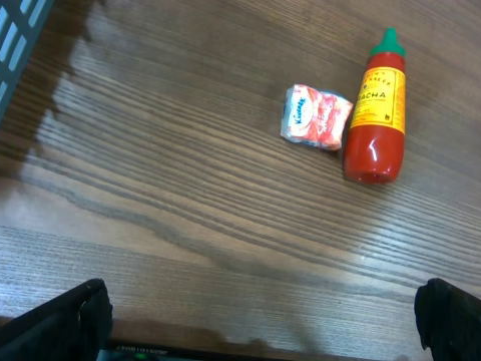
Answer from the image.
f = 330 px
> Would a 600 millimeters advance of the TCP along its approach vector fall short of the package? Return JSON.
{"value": false}
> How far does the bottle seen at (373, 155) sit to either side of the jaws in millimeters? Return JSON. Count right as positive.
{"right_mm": 109}
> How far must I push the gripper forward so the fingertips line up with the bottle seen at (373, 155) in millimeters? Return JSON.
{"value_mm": 242}
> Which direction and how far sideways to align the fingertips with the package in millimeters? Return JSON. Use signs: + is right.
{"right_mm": 52}
